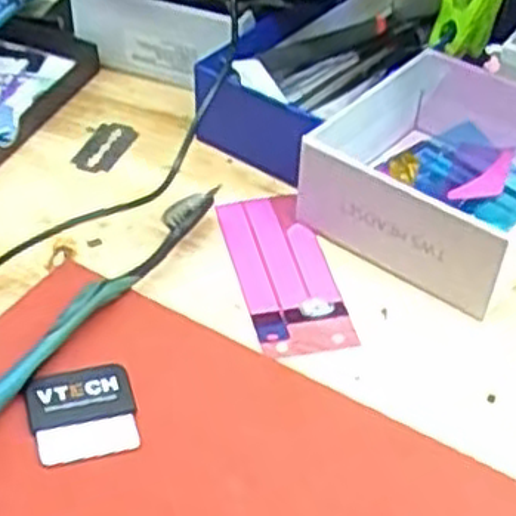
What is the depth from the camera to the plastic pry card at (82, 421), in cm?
34.7
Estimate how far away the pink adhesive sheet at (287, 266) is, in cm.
41.8
